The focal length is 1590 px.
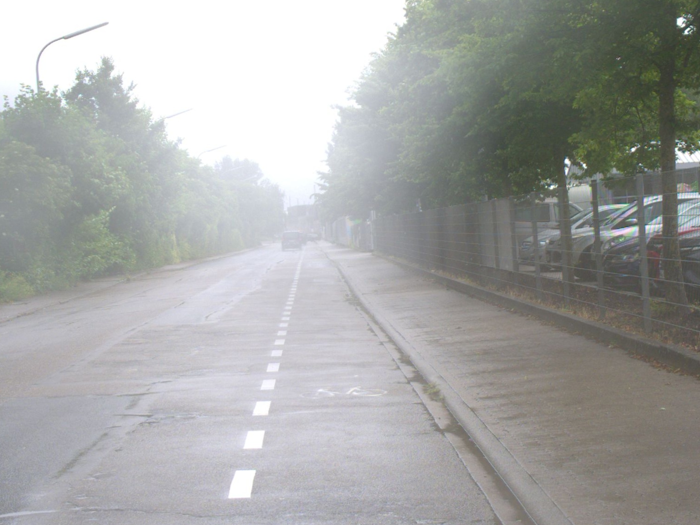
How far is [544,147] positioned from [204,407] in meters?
17.1

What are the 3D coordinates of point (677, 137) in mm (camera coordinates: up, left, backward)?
(1328, -3521, -17158)

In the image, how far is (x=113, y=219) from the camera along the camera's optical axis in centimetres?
6132

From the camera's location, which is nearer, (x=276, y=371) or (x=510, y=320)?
(x=276, y=371)

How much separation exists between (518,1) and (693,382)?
5471mm

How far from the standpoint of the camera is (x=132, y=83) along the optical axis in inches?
2840

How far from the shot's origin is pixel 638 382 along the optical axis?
13.1 meters

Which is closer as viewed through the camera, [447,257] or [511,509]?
[511,509]

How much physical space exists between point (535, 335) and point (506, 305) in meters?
6.58

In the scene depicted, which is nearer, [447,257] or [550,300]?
[550,300]

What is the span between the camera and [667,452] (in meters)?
9.44

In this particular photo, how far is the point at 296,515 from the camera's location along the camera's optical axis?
27.1 ft

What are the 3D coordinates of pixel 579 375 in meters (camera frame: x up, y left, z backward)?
(-0.97, -1.98, -13.79)

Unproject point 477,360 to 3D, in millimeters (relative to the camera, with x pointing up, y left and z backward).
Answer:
(-984, -1292, -16212)

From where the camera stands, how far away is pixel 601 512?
7926 millimetres

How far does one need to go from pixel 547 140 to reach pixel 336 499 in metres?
17.4

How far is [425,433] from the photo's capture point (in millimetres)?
11195

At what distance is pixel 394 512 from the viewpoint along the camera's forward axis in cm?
832

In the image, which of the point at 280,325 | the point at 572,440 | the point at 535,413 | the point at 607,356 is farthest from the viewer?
the point at 280,325

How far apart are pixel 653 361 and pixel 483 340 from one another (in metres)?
4.44

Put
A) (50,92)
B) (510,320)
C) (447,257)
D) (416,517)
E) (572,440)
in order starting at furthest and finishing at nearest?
(50,92) > (447,257) > (510,320) > (572,440) > (416,517)

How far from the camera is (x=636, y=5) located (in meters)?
15.1

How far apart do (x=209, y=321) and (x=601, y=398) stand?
1415 cm
